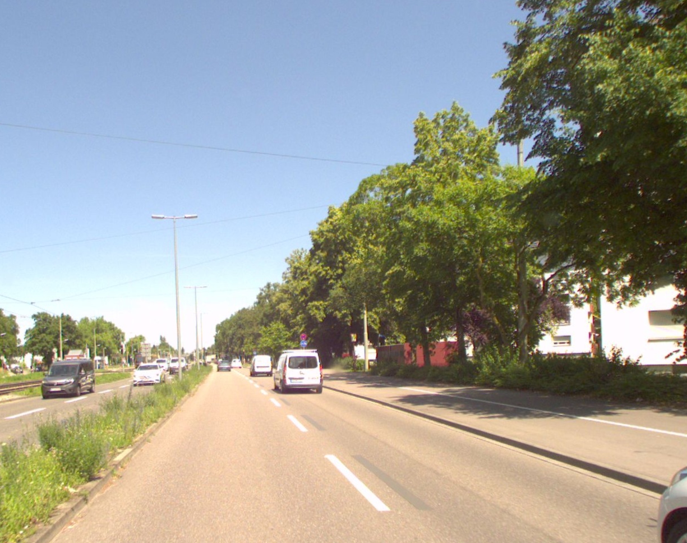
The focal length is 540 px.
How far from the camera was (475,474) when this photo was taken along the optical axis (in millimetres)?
7130

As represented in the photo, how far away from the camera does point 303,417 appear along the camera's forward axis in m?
13.4

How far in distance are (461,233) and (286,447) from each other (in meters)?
17.6

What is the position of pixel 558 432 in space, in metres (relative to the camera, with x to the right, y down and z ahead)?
(3.62, 2.80, 10.13)

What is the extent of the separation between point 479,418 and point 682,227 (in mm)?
5578

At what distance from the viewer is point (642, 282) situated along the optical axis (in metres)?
14.4

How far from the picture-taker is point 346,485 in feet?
20.8

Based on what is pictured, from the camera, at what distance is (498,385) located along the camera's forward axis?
68.5 feet

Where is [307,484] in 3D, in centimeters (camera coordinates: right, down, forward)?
(-43, 252, 631)

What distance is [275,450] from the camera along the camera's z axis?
8671 mm

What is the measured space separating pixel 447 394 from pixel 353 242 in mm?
39452

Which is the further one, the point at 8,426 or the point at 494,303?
the point at 494,303

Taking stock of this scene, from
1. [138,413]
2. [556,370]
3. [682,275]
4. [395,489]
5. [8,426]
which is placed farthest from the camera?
[556,370]

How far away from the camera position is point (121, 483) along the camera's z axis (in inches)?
240

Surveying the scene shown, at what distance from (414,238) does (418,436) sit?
13.8m

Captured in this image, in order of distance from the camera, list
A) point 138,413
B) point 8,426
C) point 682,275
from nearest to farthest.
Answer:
point 138,413, point 8,426, point 682,275

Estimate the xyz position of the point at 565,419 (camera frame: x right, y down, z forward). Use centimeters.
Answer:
(428, 299, 1174)

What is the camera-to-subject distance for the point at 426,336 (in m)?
32.1

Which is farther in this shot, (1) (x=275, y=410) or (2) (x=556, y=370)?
(2) (x=556, y=370)

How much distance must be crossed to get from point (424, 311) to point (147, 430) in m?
19.2

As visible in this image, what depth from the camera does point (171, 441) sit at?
947 centimetres

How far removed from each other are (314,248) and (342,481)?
56.3 m

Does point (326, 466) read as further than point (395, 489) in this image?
Yes
